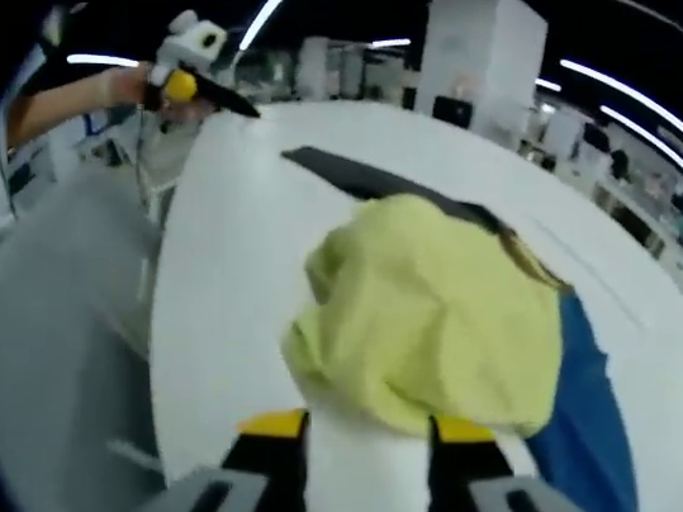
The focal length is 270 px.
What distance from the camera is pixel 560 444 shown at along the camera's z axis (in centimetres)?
10.8

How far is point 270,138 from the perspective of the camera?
66.6 cm

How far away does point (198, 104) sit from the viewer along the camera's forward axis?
0.936 ft

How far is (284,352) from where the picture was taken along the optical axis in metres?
0.182

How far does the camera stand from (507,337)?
0.617 ft

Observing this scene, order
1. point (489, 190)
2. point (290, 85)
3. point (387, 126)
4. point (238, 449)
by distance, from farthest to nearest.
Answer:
1. point (290, 85)
2. point (387, 126)
3. point (489, 190)
4. point (238, 449)

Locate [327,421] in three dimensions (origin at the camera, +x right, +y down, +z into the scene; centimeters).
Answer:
(-1.1, 10.3, 14.3)

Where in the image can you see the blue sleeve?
(587, 406)

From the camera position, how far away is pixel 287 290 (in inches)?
9.12

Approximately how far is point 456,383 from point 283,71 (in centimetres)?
611.2

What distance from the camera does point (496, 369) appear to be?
0.504 ft

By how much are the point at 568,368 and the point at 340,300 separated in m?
0.220

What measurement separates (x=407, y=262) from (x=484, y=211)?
258 mm

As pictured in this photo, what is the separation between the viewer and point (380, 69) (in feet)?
14.985

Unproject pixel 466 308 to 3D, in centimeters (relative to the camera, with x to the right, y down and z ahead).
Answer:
(10.3, 4.2, 19.8)

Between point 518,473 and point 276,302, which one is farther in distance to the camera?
point 276,302

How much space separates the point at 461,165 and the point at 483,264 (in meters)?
0.419

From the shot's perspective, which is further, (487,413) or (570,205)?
(570,205)
